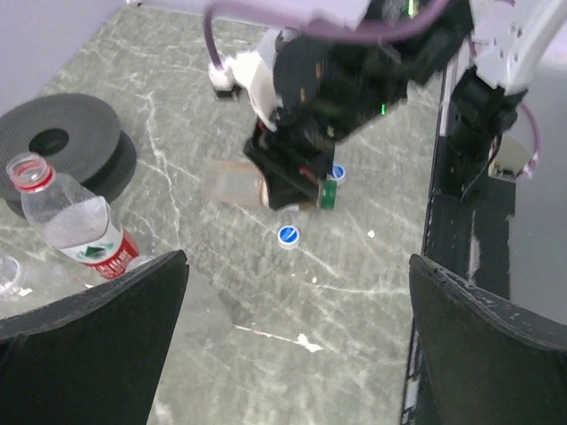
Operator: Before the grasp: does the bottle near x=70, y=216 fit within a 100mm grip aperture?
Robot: Yes.
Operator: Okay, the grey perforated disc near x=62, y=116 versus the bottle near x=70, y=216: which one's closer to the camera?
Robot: The bottle.
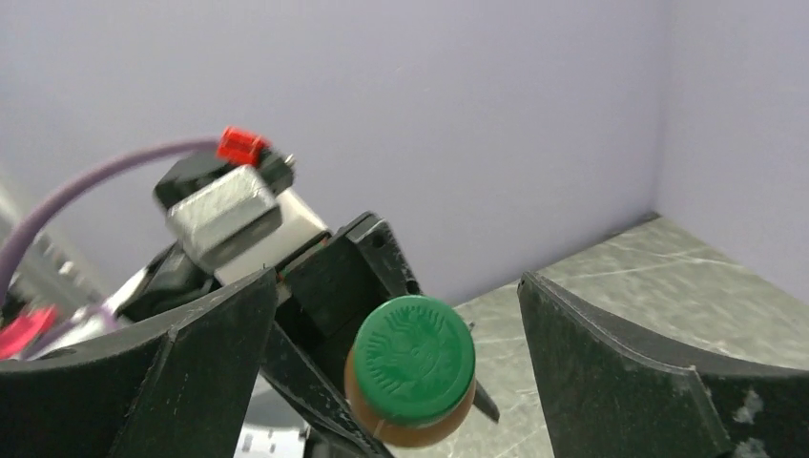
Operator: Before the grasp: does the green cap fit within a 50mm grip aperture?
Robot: Yes.
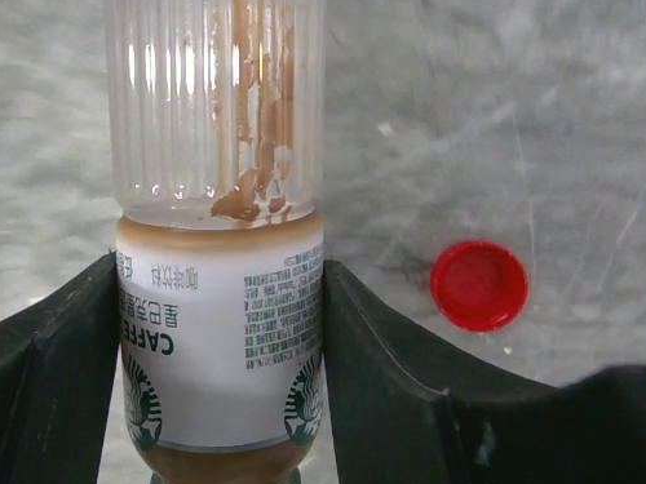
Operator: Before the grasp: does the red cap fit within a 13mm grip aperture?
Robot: No.
